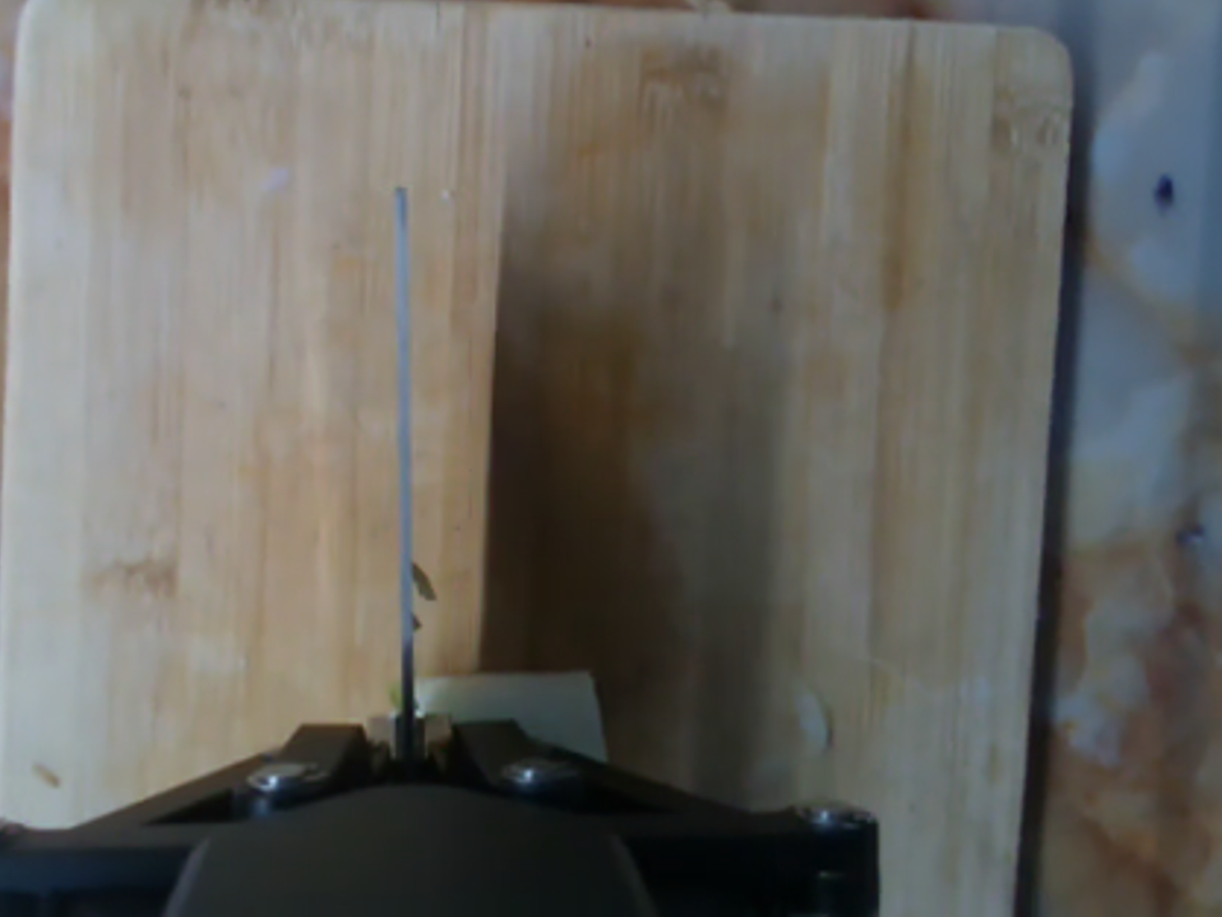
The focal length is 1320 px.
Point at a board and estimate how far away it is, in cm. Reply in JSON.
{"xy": [775, 391], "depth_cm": 30.0}
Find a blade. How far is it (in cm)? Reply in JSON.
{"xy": [405, 449], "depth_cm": 28.4}
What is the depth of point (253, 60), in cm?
29.0
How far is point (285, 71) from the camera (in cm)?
29.0
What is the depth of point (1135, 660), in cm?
32.6
